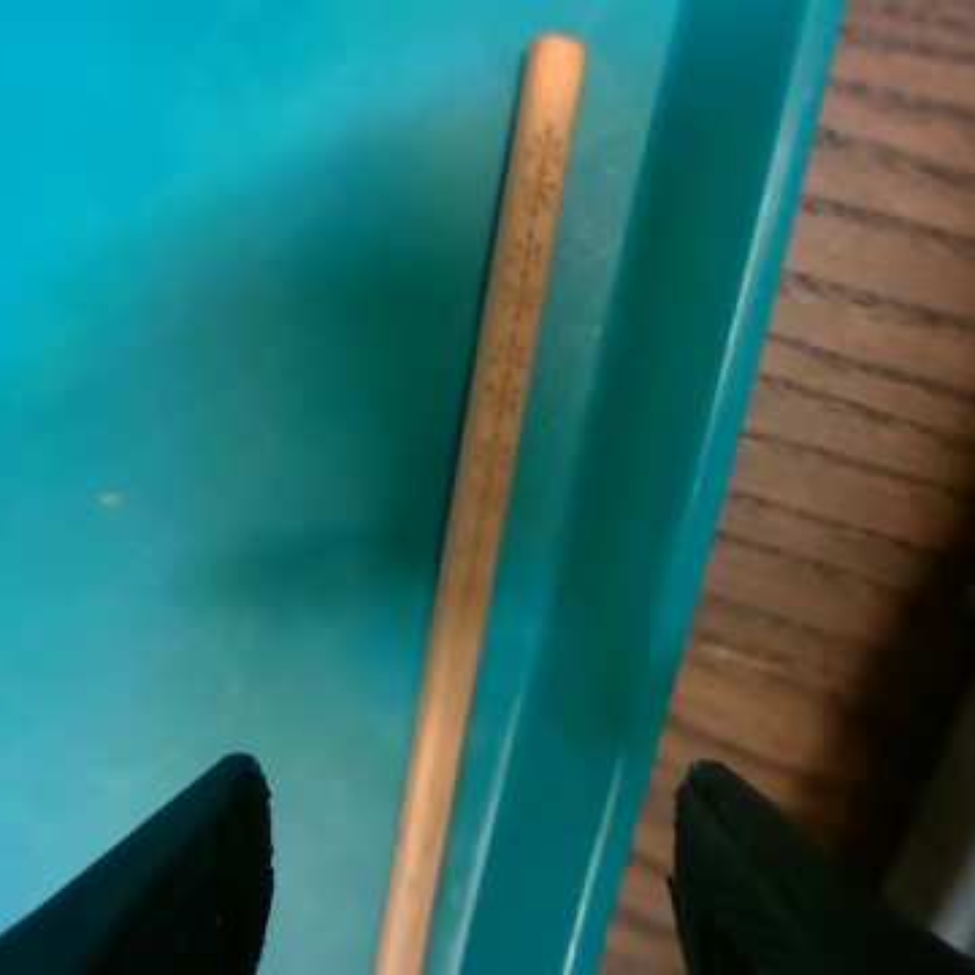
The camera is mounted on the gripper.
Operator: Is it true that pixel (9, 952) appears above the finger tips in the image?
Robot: No.
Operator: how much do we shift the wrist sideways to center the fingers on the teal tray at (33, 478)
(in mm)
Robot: 61 millimeters to the left, more or less.
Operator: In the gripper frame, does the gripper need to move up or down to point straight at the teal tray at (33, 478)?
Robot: Move the gripper up.
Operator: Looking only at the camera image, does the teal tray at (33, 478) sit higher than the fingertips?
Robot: Yes.
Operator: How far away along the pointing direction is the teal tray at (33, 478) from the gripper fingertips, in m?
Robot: I'd say 0.040 meters.
